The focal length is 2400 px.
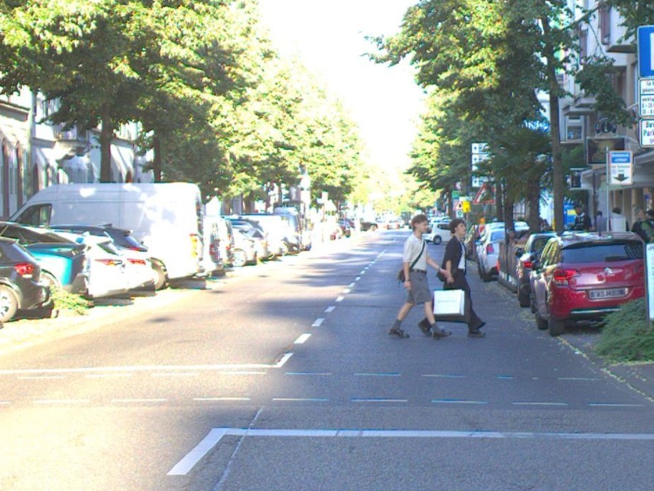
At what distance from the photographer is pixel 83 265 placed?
1757 inches

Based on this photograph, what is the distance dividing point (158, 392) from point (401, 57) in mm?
30468

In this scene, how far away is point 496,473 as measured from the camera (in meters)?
14.7

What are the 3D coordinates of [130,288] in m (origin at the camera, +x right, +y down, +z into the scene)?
(-3.85, 0.84, 47.46)

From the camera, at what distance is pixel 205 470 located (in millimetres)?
14922

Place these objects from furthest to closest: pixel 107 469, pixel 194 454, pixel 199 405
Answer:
1. pixel 199 405
2. pixel 194 454
3. pixel 107 469

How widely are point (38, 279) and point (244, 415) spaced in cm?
2117

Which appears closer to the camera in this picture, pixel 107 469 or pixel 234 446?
pixel 107 469

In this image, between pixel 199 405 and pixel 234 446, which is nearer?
pixel 234 446

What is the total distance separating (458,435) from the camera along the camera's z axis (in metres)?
17.6

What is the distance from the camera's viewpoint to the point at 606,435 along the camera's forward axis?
17.9 meters

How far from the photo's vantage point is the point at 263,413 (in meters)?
19.4

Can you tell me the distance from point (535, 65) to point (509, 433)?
115 feet

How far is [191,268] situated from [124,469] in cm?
4376

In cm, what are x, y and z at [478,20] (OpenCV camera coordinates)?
(350, -515, 5539)

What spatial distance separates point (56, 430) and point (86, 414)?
4.71 feet

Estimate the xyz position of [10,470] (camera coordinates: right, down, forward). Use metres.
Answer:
(-1.98, 1.39, 15.08)

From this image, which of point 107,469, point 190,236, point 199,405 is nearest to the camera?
point 107,469

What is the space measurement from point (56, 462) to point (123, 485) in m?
1.61

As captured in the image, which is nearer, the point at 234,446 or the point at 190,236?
the point at 234,446

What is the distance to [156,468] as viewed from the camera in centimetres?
1493

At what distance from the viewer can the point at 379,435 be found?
1749cm

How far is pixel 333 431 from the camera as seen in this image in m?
17.9
